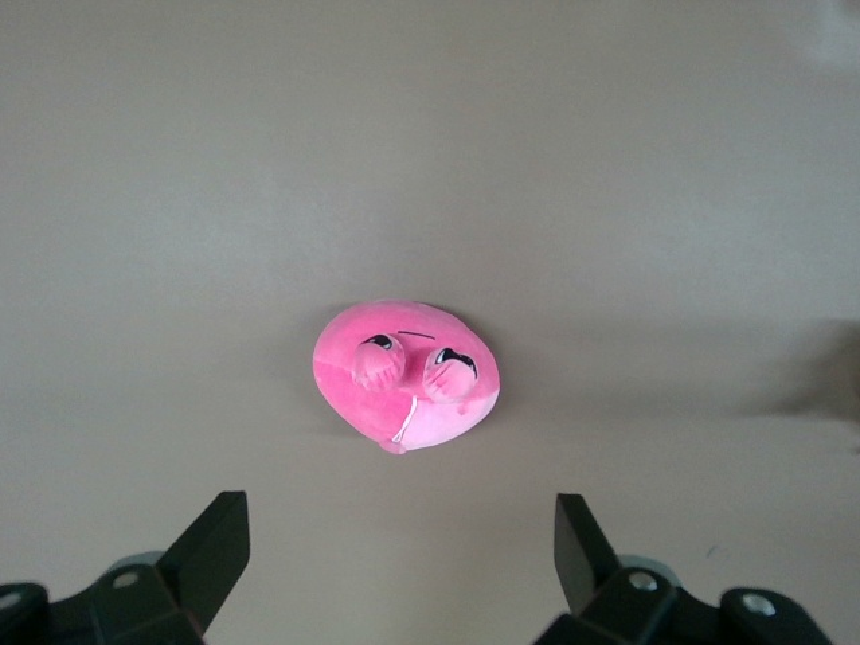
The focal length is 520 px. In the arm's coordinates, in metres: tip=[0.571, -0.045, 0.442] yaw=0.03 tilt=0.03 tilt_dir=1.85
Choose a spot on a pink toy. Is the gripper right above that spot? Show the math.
Pink toy: at (401, 368)
Where the gripper would land: (424, 381)
Gap right in the picture ≈ -0.020 m
Gap up in the picture ≈ 0.012 m
Picture right, in the arm's axes = (cos(yaw), sin(yaw)) = (cos(0.03), sin(0.03)) = (1.000, 0.030)
Picture up, in the arm's axes = (-sin(yaw), cos(yaw)) = (-0.030, 1.000)
Move = gap right × picture right + gap up × picture up = -0.020 × (1.000, 0.030) + 0.012 × (-0.030, 1.000) = (-0.020, 0.011) m
Target = tip + move = (0.571, -0.045) + (-0.020, 0.011) = (0.551, -0.034) m
Distance to move = √((-0.020)² + 0.011²) = 0.023 m
Lined up (within 0.02 m)? 0.023 ≥ 0.02, so no
